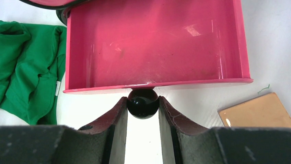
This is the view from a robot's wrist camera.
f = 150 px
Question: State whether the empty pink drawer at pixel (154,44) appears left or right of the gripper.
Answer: right

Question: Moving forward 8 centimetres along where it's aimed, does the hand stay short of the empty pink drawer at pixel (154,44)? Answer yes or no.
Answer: no

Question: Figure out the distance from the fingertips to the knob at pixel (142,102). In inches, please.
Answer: ~0.8 inches

